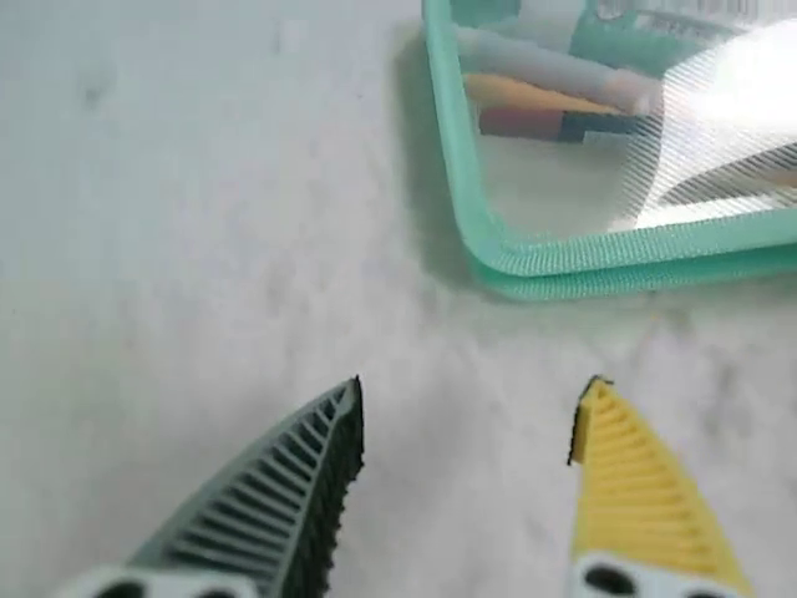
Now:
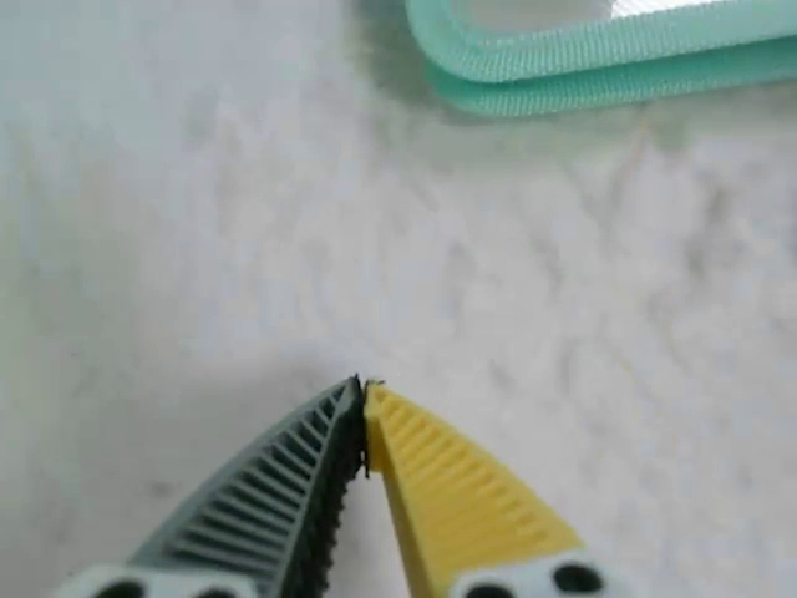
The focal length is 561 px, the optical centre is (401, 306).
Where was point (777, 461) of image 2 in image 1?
out of view
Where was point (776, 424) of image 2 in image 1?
out of view
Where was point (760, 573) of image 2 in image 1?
out of view
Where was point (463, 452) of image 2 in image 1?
moved
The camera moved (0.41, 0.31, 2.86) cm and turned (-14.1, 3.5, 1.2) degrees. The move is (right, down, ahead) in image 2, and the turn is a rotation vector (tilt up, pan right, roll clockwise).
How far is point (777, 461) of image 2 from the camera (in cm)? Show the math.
Same point in image 1: out of view, so can't triangulate
Depth ≈ 14.6 cm
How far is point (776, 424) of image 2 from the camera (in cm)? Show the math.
Same point in image 1: out of view, so can't triangulate
Depth ≈ 14.7 cm
